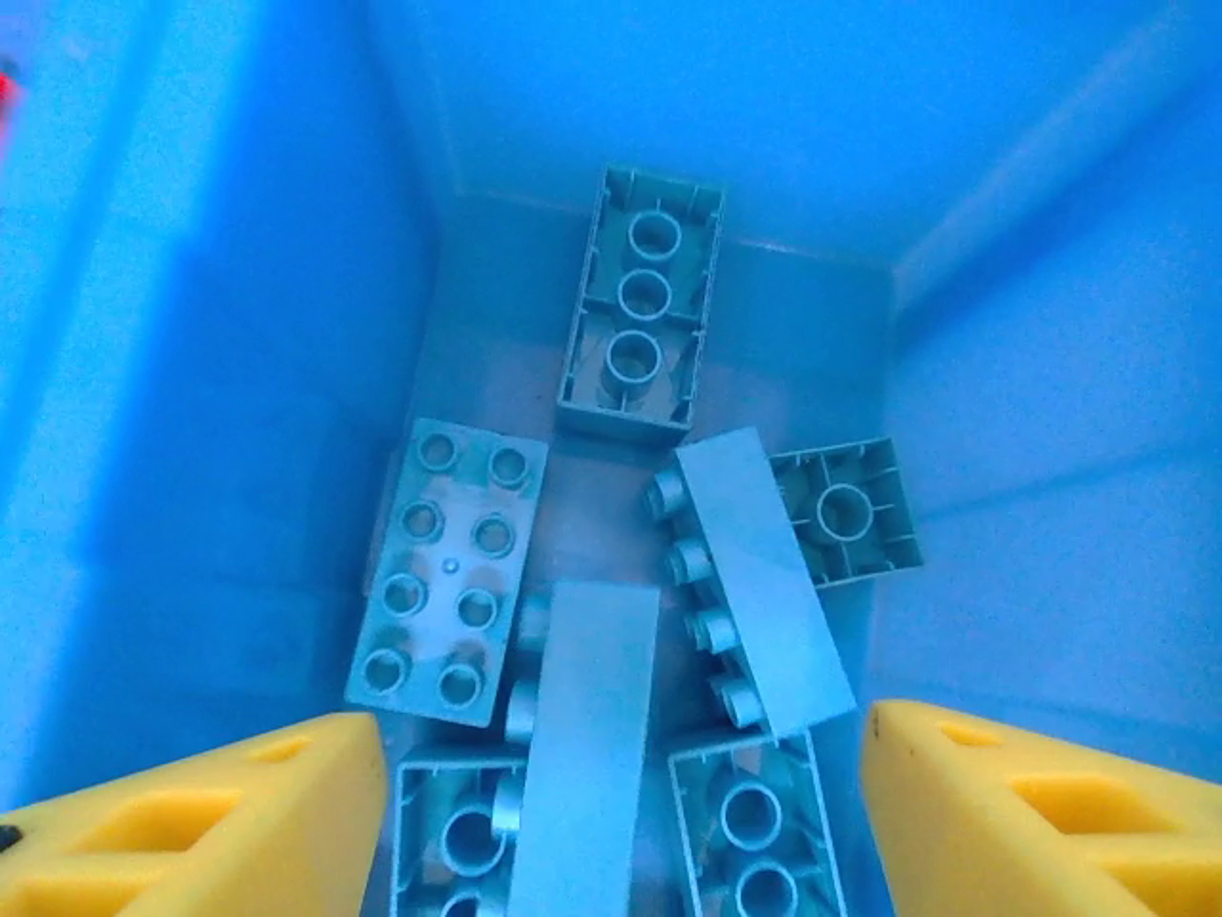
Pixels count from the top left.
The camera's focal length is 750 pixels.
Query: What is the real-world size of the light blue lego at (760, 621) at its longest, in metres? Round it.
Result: around 0.06 metres
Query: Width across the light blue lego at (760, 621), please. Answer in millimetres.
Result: My estimate is 25 millimetres.
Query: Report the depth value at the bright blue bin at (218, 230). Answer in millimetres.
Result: Looks like 87 millimetres.
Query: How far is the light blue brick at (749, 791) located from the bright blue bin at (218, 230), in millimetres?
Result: 143 millimetres or so.
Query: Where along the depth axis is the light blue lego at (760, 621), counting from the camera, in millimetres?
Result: About 155 millimetres from the camera.
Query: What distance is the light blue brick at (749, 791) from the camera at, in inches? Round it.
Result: Depth: 6 inches.
